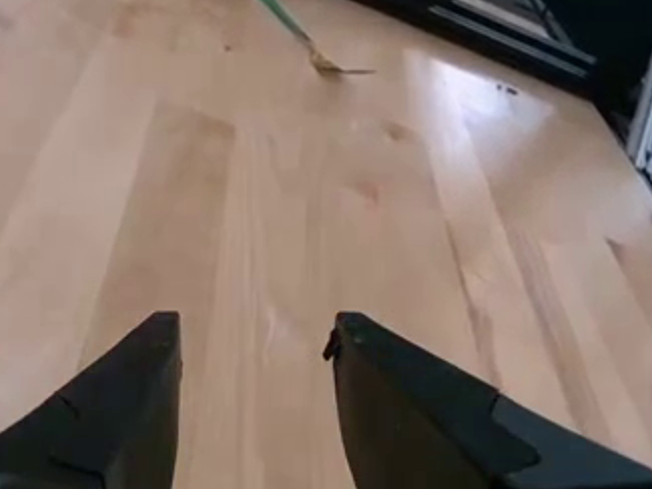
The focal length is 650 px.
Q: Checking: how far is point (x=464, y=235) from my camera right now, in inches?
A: ~16.6 in
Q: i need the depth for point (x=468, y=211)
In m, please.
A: ~0.443 m
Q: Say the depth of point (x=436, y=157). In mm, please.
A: ~474 mm
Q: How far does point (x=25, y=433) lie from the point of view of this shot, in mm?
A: ~60 mm
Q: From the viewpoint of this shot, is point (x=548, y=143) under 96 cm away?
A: yep
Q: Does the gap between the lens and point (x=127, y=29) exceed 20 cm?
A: yep
